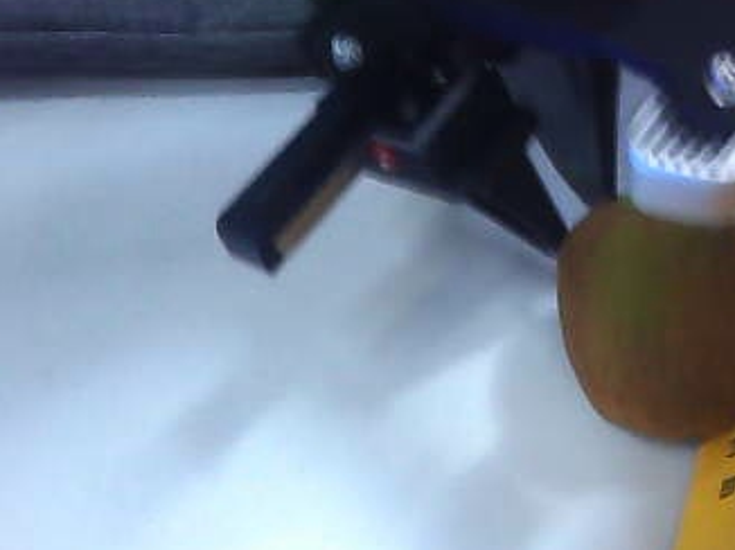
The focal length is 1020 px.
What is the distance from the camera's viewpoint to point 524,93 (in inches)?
9.16

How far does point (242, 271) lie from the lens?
1.040ft

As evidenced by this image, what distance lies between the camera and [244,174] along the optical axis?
0.338m

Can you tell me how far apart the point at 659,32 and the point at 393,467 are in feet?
0.507

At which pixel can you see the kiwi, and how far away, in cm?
[666, 318], 26.1 cm

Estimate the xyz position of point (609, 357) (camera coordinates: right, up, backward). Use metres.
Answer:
(0.065, -0.022, -0.273)

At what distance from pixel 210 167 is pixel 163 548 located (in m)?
0.127

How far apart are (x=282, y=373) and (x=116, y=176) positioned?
87 mm

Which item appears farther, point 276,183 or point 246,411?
point 246,411

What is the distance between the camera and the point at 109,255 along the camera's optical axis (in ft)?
1.029

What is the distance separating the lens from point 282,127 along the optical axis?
352 mm

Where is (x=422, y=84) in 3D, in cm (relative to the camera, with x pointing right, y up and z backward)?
(1.2, 4.2, -22.8)

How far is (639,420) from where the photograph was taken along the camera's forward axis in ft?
0.923

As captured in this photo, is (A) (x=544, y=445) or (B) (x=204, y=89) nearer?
(A) (x=544, y=445)

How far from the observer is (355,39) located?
0.227 m

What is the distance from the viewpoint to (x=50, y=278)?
30.7 cm

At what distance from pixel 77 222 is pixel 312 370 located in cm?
8.7

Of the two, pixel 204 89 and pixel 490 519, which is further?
pixel 204 89
